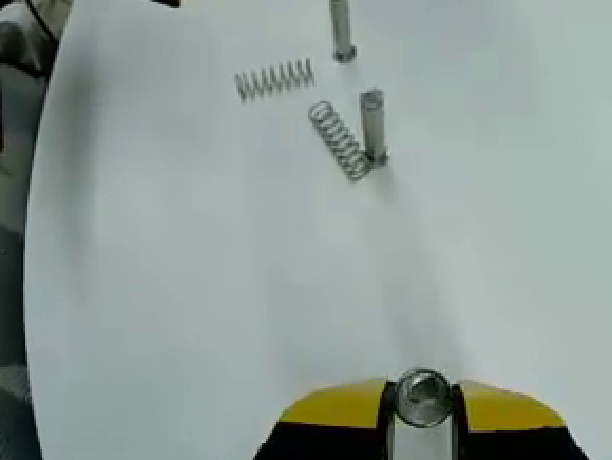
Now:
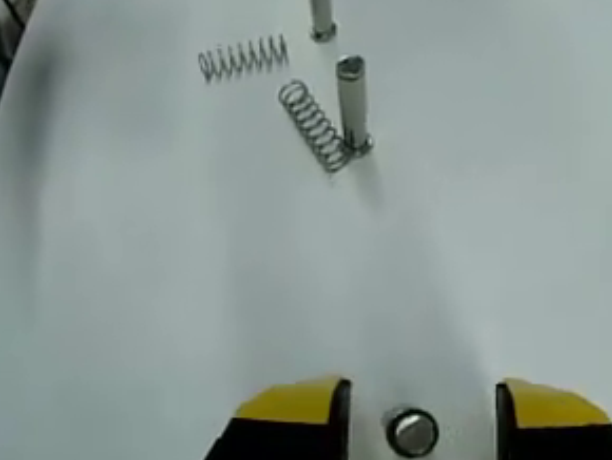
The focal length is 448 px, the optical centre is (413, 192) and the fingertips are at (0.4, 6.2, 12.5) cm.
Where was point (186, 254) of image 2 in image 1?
[230, 258]
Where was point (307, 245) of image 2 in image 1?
[335, 248]
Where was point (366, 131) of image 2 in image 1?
[384, 146]
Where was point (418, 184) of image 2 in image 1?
[429, 193]
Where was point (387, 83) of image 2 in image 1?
[402, 102]
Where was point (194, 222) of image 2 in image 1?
[236, 228]
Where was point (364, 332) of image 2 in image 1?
[384, 331]
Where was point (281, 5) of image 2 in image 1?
[304, 25]
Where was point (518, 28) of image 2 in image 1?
[519, 48]
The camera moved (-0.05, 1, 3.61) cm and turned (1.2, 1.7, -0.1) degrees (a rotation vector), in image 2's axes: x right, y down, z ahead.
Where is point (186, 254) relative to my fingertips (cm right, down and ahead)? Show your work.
Same point in image 1: (230, 258)
Lens distortion: too large to triangulate
Depth by eye ≈ 19.1 cm
Right of the camera ≈ -10.7 cm
Down from the camera ≈ 2.9 cm
Offset = (right, down, depth) - fingertips = (-10.7, 2.9, 19.1) - (0.4, 6.2, 12.5) = (-11.1, -3.3, 6.6) cm
Between the fingers? no
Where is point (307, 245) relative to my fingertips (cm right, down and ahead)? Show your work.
Same point in image 1: (335, 248)
Lens distortion: too large to triangulate
Depth by eye ≈ 19.8 cm
Right of the camera = (x - centre x) * depth / focal length = (307 - 413) * 19.8 / 448 = -4.7 cm
Down from the camera = (y - centre y) * depth / focal length = (245 - 192) * 19.8 / 448 = 2.3 cm
Offset = (right, down, depth) - fingertips = (-4.7, 2.3, 19.8) - (0.4, 6.2, 12.5) = (-5.1, -3.9, 7.3) cm
Between the fingers? no
